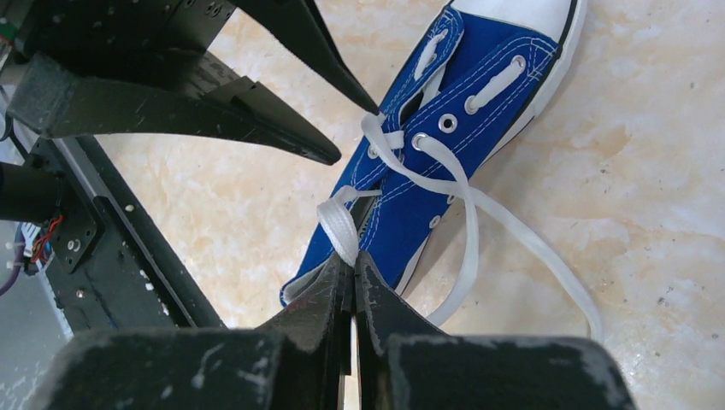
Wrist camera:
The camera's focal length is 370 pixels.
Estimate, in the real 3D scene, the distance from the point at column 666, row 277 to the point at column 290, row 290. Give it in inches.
7.7

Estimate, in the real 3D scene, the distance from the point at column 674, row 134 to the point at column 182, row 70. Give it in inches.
9.5

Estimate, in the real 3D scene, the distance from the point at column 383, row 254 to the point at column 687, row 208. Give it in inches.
6.3

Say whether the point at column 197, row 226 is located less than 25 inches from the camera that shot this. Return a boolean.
true

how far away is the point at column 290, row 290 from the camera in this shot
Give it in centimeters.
19.8

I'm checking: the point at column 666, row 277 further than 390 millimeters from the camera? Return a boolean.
false

